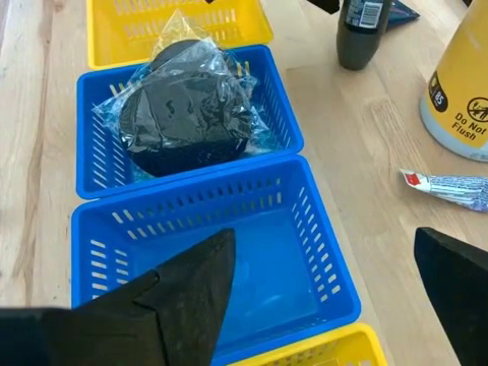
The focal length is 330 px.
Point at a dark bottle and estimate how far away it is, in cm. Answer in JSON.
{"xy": [355, 36], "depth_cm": 30.7}
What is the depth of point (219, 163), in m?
0.253
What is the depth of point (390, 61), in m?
0.360
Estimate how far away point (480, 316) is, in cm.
7.4
